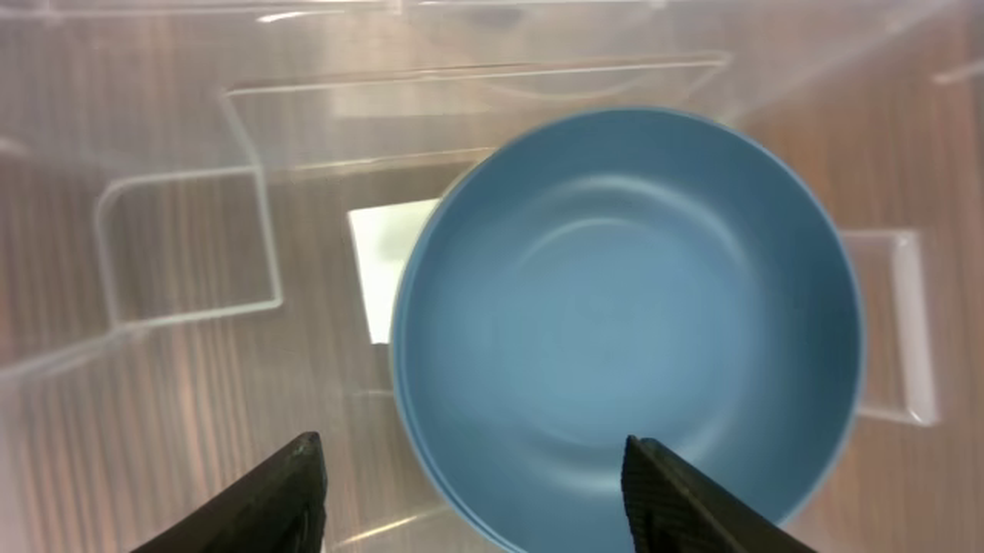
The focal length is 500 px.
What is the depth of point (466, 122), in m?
0.272
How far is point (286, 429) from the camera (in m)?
0.252
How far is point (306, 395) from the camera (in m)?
0.254
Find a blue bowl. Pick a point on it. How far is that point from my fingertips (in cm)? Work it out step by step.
Where the fingertips would meet: pixel (486, 458), depth ≈ 9.5 cm
Blue bowl: pixel (626, 301), depth ≈ 26.9 cm
Ahead = object depth - fingertip depth = 26.9 - 9.5 = 17.4 cm
Right of the fingertips ≈ 7.5 cm
Down from the fingertips ≈ -2.0 cm
Total distance = sqrt(ahead^2 + right^2 + down^2) = sqrt(17.4^2 + 7.5^2 + (-2.0)^2) = 19.1 cm
